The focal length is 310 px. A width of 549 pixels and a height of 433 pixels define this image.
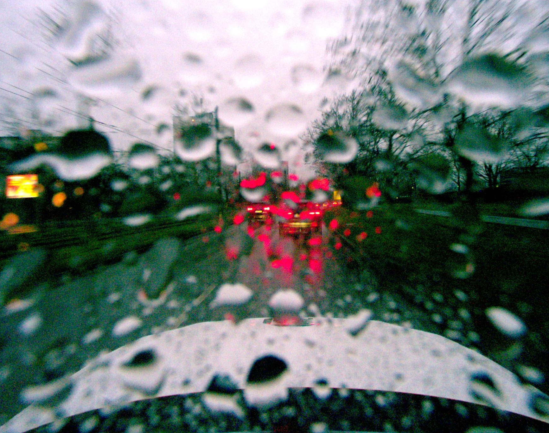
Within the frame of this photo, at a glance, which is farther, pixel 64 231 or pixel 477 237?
pixel 64 231

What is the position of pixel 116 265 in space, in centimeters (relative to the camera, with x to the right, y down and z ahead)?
(-401, 122, 801)

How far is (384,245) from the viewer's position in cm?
889

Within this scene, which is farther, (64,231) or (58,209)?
(58,209)

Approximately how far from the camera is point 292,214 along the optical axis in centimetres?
1241

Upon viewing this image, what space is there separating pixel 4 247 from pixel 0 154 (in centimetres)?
5954

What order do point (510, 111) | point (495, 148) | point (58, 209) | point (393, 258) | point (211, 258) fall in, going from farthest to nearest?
point (58, 209), point (495, 148), point (510, 111), point (211, 258), point (393, 258)

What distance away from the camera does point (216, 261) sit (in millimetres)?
8028

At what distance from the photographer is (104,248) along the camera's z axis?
372 inches

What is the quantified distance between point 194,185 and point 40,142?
992 cm

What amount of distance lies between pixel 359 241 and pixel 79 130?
9.10 m

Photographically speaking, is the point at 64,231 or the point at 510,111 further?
the point at 64,231

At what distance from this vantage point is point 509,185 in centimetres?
3865

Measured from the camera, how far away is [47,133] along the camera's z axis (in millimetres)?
19219

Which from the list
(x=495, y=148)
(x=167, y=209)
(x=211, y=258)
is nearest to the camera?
(x=211, y=258)

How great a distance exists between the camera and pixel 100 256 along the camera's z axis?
8.15 m

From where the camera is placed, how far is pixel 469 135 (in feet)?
31.6

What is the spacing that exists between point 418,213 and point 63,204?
45.8 metres

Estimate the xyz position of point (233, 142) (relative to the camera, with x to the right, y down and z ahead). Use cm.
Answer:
(-384, -690, 2858)

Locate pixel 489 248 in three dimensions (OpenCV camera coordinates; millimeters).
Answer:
(5261, 774, 7399)

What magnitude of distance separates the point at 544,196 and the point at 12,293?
1816 inches

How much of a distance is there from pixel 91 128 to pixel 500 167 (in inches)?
2537

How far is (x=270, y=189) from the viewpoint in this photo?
12405 millimetres
